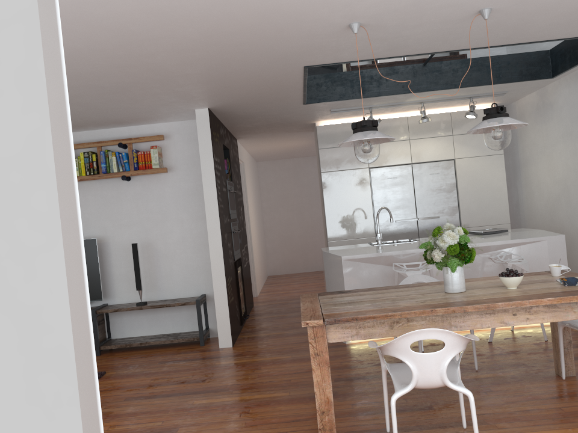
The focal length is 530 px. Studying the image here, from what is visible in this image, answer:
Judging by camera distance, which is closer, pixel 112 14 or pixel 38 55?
pixel 38 55

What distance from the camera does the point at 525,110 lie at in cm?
679

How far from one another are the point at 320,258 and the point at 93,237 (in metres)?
6.29

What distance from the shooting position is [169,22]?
10.1 ft

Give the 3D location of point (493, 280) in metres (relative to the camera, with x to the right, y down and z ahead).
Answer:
(1.42, 0.44, 3.70)

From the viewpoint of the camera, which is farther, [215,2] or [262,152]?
[262,152]

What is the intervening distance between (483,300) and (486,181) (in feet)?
14.2

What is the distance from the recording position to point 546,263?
200 inches

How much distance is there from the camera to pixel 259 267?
31.7 feet

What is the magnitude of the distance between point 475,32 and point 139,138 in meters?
3.70

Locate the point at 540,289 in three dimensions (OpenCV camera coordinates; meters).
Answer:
(1.51, 0.44, 3.21)

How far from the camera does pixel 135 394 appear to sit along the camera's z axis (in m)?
4.30

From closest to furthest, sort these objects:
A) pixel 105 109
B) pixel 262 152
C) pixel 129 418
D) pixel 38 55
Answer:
pixel 38 55
pixel 129 418
pixel 105 109
pixel 262 152

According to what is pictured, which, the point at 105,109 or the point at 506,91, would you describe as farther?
the point at 506,91

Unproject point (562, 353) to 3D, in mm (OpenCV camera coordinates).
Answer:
(1884, 943, 3677)

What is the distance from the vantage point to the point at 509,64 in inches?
227

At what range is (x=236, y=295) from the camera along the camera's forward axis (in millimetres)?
6257

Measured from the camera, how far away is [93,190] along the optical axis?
20.1ft

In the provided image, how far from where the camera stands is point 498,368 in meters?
4.06

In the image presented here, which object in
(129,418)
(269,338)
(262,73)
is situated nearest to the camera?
(129,418)

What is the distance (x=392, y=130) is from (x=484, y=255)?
246cm

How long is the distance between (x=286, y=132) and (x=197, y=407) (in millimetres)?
4713

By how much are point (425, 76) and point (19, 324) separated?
5.38 meters
